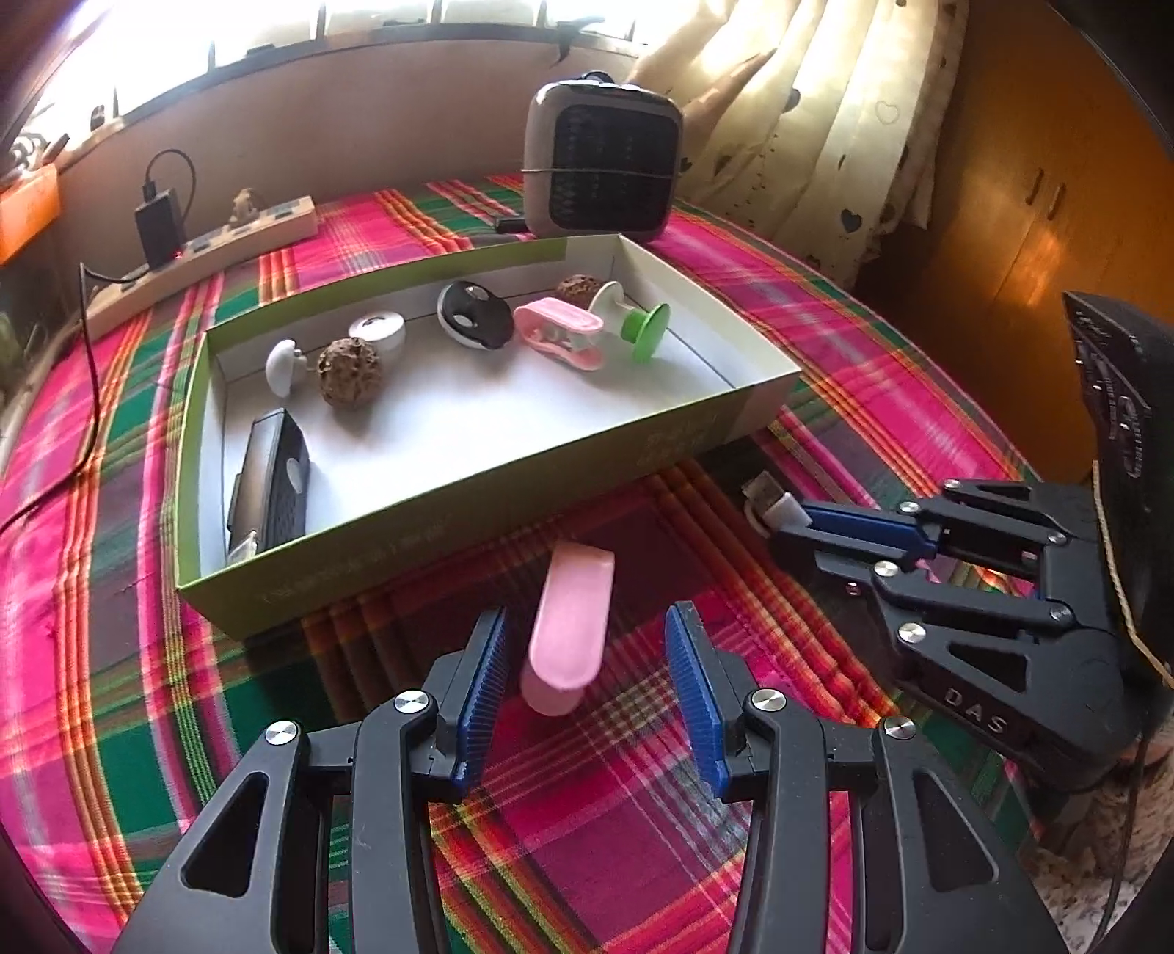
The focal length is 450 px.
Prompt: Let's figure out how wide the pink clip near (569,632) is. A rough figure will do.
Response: 0.02 m

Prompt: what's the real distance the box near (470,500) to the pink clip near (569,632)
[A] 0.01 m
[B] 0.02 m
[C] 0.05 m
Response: C

